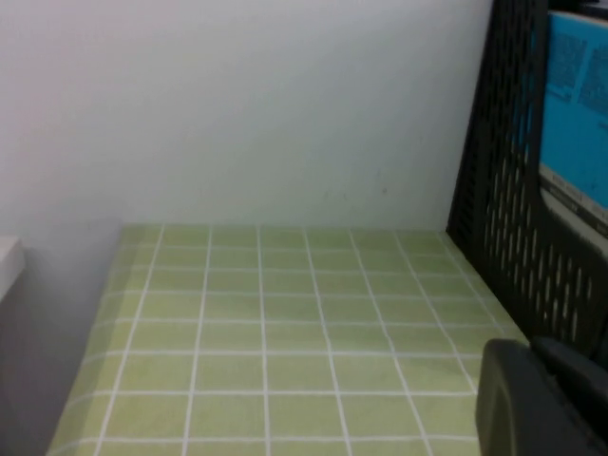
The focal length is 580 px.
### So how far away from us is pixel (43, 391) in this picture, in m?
0.655 m

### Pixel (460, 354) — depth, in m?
0.427 m

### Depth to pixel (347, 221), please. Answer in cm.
60.9 cm

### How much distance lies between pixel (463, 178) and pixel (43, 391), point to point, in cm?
51.4 cm

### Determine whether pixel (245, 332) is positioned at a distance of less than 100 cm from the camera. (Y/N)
Y

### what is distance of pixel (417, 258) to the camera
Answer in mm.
563 mm

